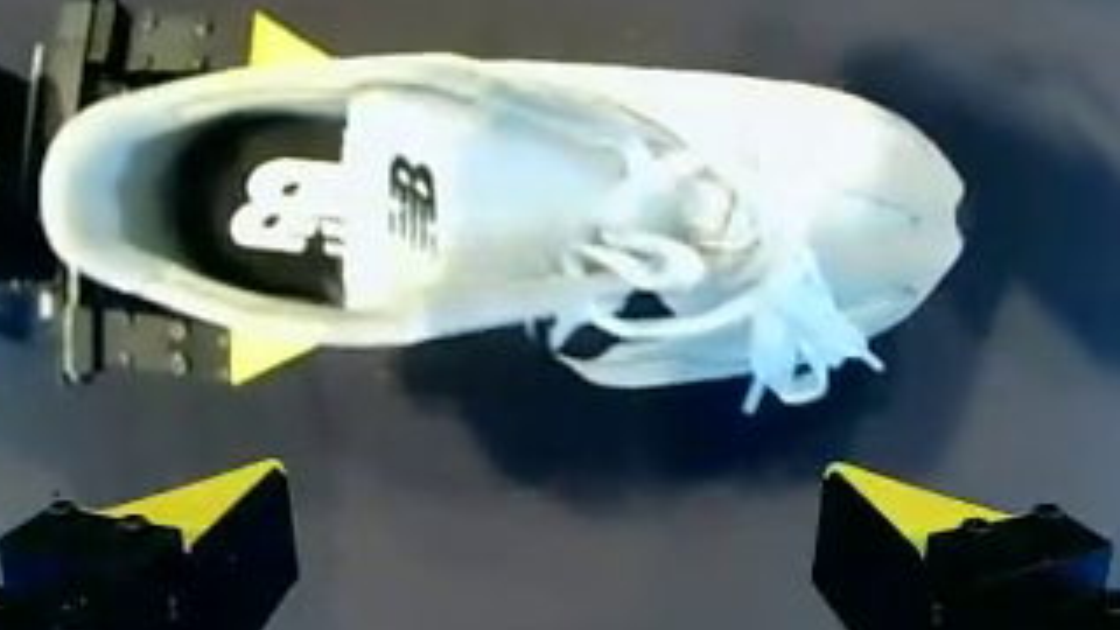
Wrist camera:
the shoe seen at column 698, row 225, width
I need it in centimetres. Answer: 6.5
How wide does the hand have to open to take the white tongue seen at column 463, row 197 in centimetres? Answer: 4.2
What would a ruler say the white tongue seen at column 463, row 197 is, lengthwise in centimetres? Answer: 6.4
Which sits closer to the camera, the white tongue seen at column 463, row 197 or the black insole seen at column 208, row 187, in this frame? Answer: white tongue
